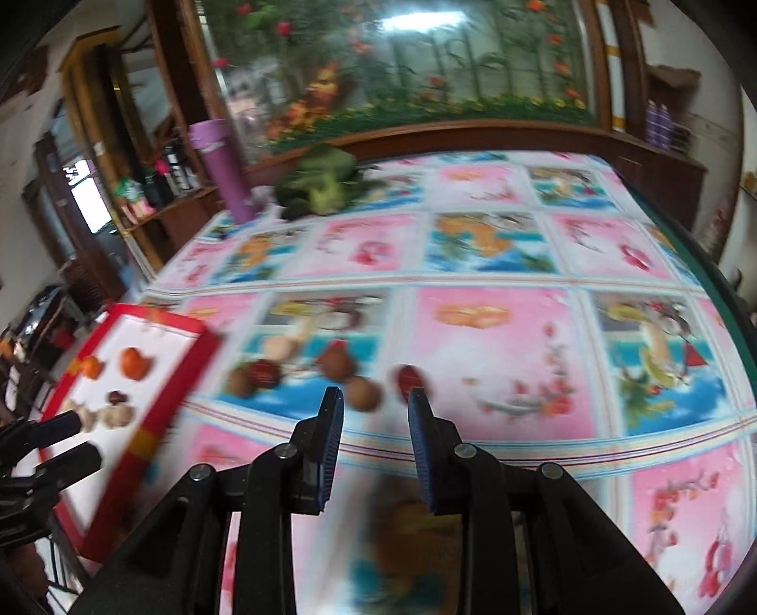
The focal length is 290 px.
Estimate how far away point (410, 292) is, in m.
0.238
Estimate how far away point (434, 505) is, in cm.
6.6
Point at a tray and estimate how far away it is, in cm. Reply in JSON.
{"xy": [185, 379], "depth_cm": 20.7}
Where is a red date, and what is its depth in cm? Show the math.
Pixel: (409, 377)
Edges: (396, 386), (423, 375)
Apparent size = √((423 - 396)² + (386 - 375)²) = 29 px
Actual size ≈ 1.8 cm
Distance from the camera = focal length · actual size / apparent size = 290 · 1.8 / 29 = 18.0 cm
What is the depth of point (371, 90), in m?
0.971
